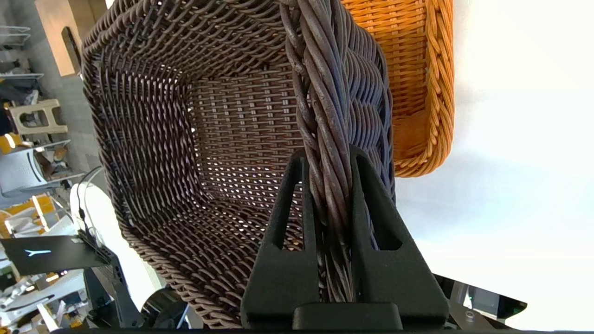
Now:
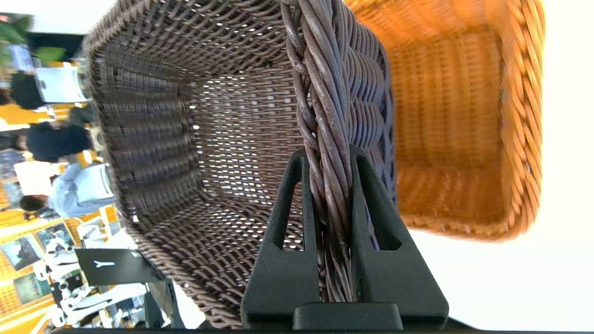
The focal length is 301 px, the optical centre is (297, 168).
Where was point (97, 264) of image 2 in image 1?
[30, 253]
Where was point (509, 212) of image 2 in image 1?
[428, 145]
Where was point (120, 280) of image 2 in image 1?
[58, 267]
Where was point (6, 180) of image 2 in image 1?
out of view
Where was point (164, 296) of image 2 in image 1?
[112, 281]
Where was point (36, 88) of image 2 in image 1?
out of view
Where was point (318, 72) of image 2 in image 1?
moved
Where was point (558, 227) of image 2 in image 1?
[473, 167]
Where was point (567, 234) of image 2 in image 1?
[480, 173]
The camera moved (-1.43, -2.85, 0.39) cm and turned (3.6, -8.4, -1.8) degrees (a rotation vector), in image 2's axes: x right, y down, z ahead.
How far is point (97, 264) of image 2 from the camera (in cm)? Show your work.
Match in image 1: (30, 253)
Lens distortion: small
With the camera's turn undone = (30, 253) rotated by (-3.6, 8.4, 1.8) degrees = (94, 256)
Shift in y = 256 - 264 = -8 px, too small to triangulate
Depth ~ 110.6 cm
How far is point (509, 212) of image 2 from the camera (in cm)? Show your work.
Match in image 1: (428, 145)
Lens distortion: small
With the camera's turn undone = (428, 145) rotated by (-3.6, 8.4, 1.8) degrees = (485, 168)
Shift in y = 168 - 212 = -44 px
Pixels from centre = 168 - 168 = 0 px
Depth = (focal length * move down - pixels from centre * move ahead) / shift = (301 * (-2.85) - 0 * 0.39) / (-44) = (-857.85 - 0) / (-44) = -857.85 / (-44) = 19.5 cm
